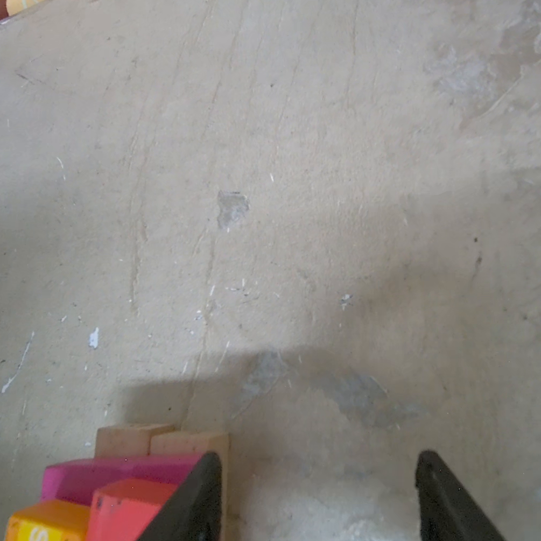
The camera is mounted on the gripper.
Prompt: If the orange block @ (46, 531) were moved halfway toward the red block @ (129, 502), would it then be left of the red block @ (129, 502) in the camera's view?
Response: yes

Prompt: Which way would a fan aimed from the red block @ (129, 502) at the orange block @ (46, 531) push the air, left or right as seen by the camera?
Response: left

